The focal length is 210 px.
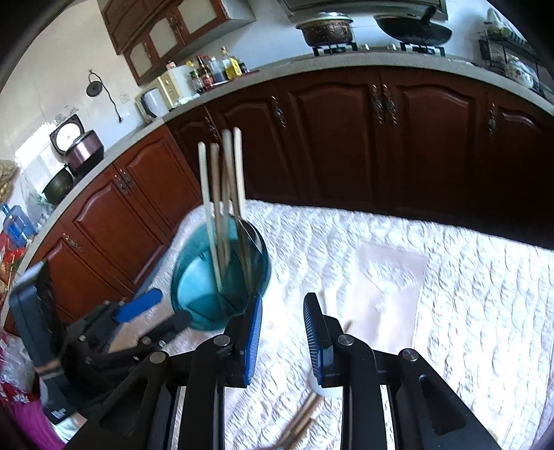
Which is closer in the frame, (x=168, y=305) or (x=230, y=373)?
(x=230, y=373)

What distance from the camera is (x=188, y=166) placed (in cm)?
126.9

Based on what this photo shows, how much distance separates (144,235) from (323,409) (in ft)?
4.211

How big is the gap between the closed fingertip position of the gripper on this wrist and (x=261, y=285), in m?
0.066

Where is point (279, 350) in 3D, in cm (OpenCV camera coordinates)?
(0.0, 13.5, 25.4)

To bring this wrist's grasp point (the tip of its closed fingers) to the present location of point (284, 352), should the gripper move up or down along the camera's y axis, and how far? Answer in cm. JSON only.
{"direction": "down", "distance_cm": 9.9}

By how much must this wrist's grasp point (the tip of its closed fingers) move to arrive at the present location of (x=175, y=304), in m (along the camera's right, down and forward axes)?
(-0.113, 0.026, 0.076)

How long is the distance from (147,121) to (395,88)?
5.460 feet

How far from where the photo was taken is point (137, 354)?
0.116 meters

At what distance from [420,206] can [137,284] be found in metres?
1.594

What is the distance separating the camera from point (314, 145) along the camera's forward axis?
2.689 feet

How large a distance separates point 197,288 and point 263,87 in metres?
0.813

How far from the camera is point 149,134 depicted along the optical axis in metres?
0.963

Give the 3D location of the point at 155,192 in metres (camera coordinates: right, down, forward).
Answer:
(-0.741, -0.323, 1.109)

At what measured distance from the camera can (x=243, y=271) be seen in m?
0.243

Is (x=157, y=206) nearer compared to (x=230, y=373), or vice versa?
(x=230, y=373)

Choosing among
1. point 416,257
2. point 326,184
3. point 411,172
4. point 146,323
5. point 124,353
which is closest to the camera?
point 124,353

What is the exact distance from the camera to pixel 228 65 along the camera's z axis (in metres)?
0.893

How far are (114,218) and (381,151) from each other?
4.364 feet

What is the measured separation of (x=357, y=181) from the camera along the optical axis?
867mm

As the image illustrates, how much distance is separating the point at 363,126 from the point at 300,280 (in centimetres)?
66.3

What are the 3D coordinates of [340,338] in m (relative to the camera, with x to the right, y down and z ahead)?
(0.026, 0.039, 0.082)

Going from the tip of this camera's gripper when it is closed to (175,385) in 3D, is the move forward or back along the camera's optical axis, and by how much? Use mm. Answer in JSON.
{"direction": "back", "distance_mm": 64}

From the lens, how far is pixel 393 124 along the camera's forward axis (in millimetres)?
589

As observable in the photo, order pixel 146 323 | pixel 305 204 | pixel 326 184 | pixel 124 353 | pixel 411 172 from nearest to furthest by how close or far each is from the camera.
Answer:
pixel 124 353 → pixel 146 323 → pixel 411 172 → pixel 326 184 → pixel 305 204

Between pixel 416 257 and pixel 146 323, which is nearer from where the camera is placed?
pixel 416 257

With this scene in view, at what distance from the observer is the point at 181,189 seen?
127.4cm
